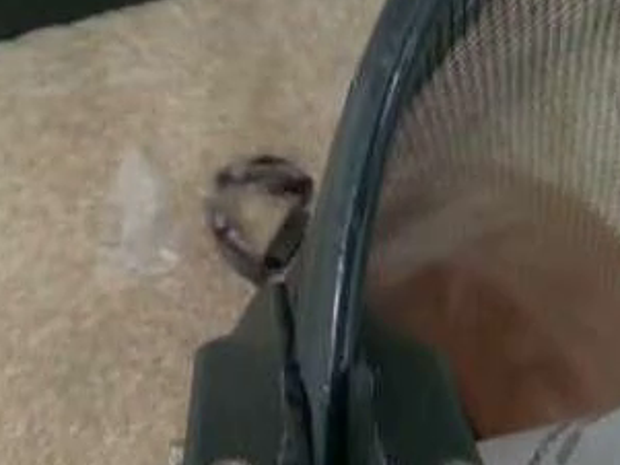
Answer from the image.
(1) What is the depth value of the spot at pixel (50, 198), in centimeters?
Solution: 36.3 cm
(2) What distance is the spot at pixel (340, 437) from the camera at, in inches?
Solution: 4.3 in
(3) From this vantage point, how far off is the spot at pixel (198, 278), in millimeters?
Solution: 377 mm
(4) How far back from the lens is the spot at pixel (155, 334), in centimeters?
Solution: 36.1 cm
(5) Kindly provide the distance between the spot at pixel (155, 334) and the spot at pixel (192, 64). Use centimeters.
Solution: 12.7 cm
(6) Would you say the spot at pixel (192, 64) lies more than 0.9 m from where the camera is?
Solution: no
